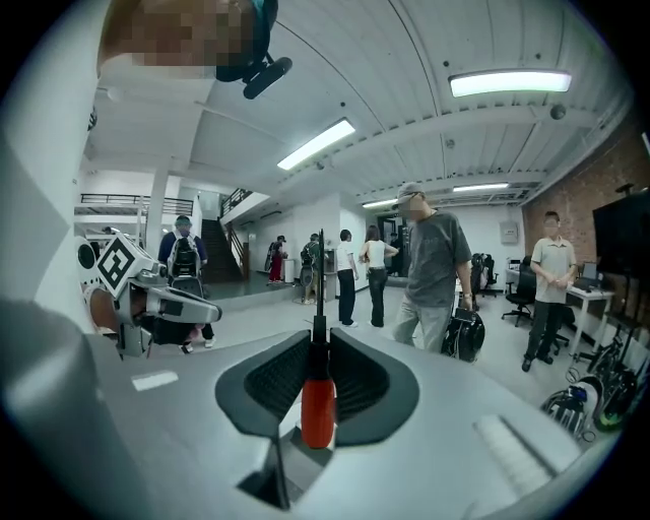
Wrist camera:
Is the spot at (369, 119) or the spot at (432, 188) the nearer one?
Answer:
The nearer one is the spot at (369, 119).
Is the spot at (364, 155) or the spot at (274, 298) the nearer one?
Answer:
The nearer one is the spot at (364, 155).
Is the spot at (313, 193) or the spot at (426, 173) the nearer one?
Answer:
The nearer one is the spot at (426, 173).
